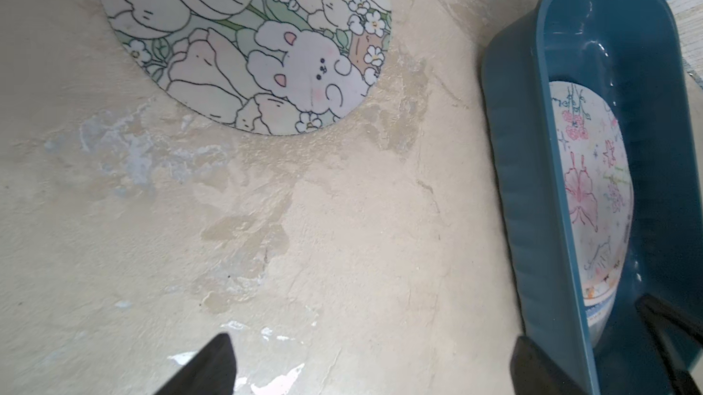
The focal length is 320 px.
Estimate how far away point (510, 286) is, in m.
0.293
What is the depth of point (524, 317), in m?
0.286
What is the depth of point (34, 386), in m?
0.141
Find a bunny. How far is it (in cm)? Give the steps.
Position in the image: (317, 79)
Opposite edges: (289, 100), (326, 37)
Span in the image = sqrt((326 - 289)**2 + (100 - 37)**2) = 73 px
True span ~ 4.8 cm
Distance from the camera = focal length * true span / span in the image = 320 * 4.8 / 73 = 21.0 cm
